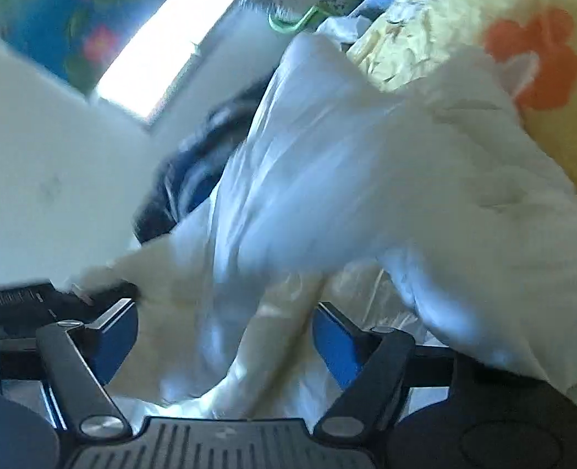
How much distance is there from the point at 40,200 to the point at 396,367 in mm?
2249

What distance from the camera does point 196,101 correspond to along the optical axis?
2.113 meters

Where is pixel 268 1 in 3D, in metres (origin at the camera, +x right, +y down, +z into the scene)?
(-0.068, -1.183, 1.856)

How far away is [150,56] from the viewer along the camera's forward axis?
6.722 ft

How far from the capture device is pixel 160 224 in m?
1.050

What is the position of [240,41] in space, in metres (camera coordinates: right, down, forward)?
(-0.250, -1.103, 2.162)

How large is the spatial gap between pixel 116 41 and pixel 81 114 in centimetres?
46.5

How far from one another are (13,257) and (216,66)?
1555mm

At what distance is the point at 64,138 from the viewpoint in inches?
75.06

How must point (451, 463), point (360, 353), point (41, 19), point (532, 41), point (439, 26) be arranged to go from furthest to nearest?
1. point (41, 19)
2. point (439, 26)
3. point (532, 41)
4. point (360, 353)
5. point (451, 463)

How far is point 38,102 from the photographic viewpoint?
1843 mm

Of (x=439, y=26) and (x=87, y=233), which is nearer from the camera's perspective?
(x=439, y=26)

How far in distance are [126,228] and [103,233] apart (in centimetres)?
12.9

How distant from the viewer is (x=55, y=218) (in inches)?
75.47

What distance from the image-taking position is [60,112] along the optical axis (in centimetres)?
188.7

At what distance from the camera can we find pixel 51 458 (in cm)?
4.4

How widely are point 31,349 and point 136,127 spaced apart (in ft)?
7.124

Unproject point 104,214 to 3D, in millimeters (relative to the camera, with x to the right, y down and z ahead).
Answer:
(-957, -100, 1999)

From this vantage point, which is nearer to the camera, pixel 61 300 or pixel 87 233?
pixel 61 300

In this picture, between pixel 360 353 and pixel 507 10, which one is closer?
pixel 360 353

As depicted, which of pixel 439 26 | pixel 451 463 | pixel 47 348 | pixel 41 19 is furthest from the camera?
pixel 41 19

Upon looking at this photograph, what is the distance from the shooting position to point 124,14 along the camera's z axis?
1946 millimetres

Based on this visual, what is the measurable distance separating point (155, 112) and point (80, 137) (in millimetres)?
435
